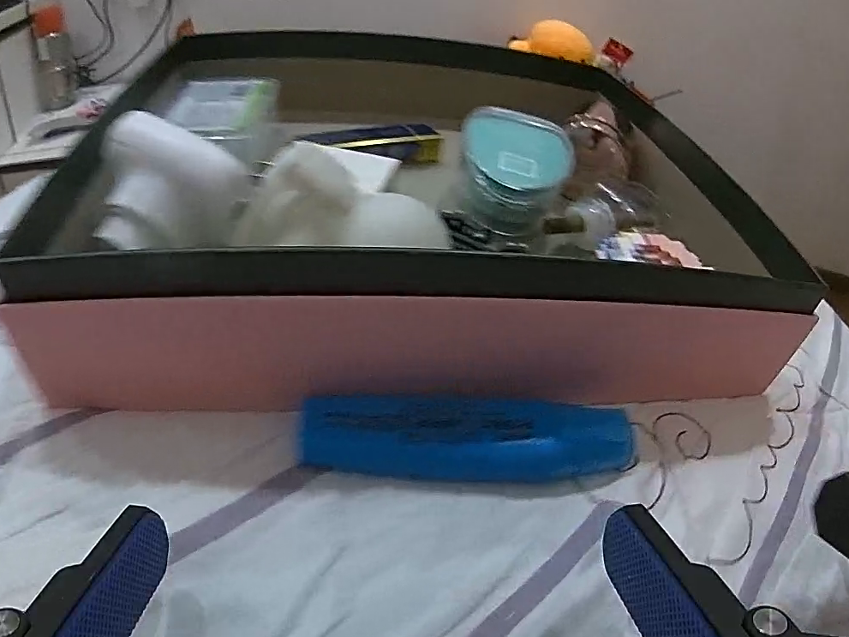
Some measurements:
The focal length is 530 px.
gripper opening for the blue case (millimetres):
26
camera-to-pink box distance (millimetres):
144
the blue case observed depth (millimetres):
148
